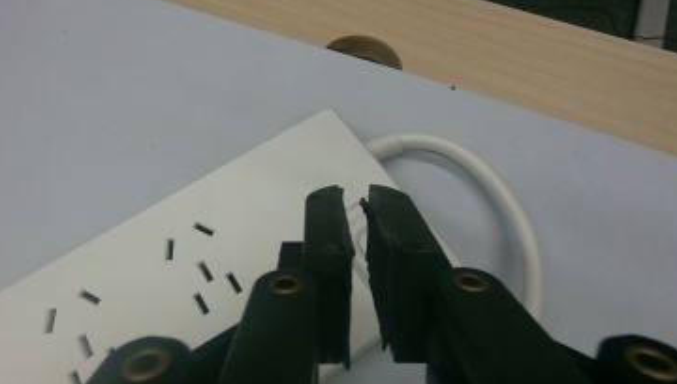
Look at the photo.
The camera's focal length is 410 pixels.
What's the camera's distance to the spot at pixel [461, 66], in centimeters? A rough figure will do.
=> It's about 25 cm away.
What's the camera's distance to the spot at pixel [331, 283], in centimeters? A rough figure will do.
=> It's about 8 cm away.
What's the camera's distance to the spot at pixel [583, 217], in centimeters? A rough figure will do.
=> It's about 18 cm away.
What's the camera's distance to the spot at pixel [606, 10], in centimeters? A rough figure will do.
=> It's about 116 cm away.
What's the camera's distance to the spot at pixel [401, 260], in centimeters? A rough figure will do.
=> It's about 8 cm away.
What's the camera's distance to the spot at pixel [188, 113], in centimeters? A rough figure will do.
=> It's about 20 cm away.
